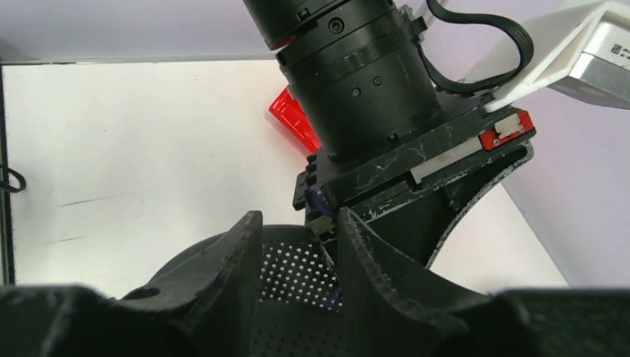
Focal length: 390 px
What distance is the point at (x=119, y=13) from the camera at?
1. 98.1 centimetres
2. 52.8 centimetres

2.

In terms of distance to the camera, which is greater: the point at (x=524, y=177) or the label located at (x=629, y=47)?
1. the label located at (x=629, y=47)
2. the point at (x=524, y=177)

2.

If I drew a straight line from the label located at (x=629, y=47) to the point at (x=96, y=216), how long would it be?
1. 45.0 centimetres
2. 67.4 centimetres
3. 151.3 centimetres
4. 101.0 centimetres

1.

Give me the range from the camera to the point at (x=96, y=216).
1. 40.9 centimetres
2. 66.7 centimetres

1.

